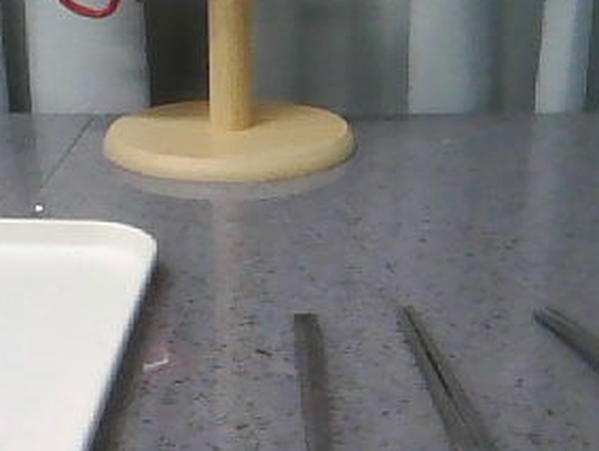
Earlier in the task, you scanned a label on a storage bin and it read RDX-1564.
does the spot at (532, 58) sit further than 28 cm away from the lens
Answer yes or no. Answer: Yes.
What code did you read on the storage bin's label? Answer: RDX-1564
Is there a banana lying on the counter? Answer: No, I don't see a banana on the counter.
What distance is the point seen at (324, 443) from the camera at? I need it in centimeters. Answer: 31.2 cm.
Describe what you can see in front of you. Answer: I see a speckled grey surface with a white tray at the left and a round wooden base with an upright post further back. A few thin, dark metal pieces reach in from the bottom and right edges, and behind everything is a pale, grey backdrop with vertical folds. Part of something red shows at the top left.
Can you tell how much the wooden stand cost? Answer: No, I can't tell its price from the photo.
